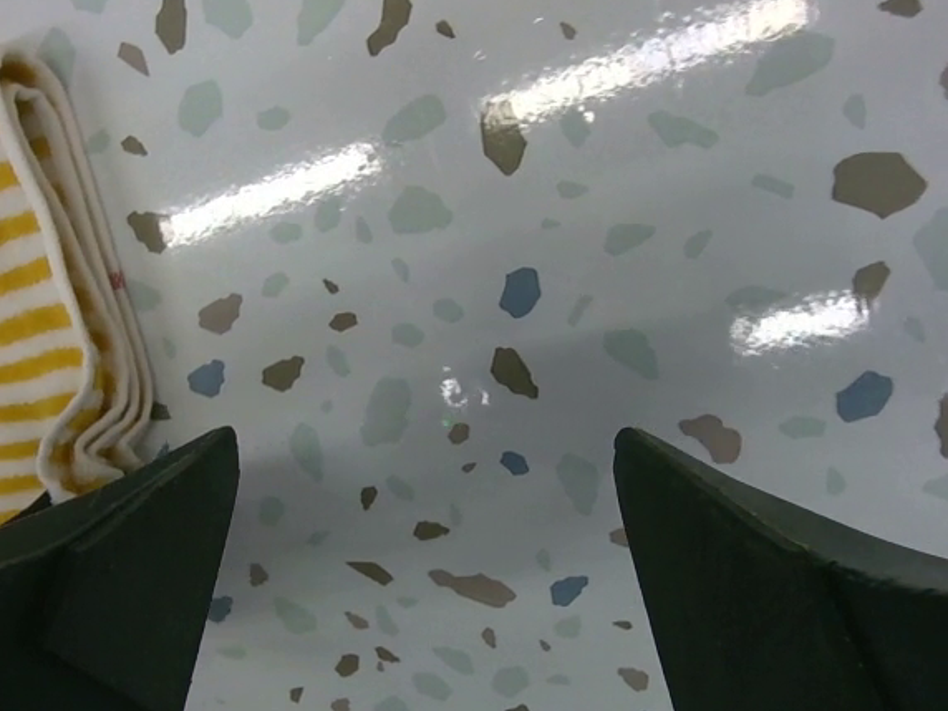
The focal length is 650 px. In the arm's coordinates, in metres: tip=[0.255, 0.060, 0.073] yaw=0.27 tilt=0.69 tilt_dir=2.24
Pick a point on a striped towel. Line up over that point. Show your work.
Striped towel: at (22, 382)
Where the gripper would land: (490, 373)
Offset right in the picture ~ -0.174 m
Offset up in the picture ~ -0.011 m
Picture right, in the arm's axes = (cos(yaw), sin(yaw)) = (cos(0.27), sin(0.27)) = (0.964, 0.267)
Picture up, in the arm's axes = (-sin(yaw), cos(yaw)) = (-0.267, 0.964)
Move = offset right * picture right + offset up * picture up = -0.174 * (0.964, 0.267) + (-0.011) * (-0.267, 0.964) = (-0.165, -0.057) m
New position = tip + move = (0.255, 0.060) + (-0.165, -0.057) = (0.090, 0.003) m
Distance to move = sqrt((-0.165)**2 + (-0.057)**2) = 0.175 m
Lined up before moving (within 0.02 m)? 0.175 >= 0.02, so no
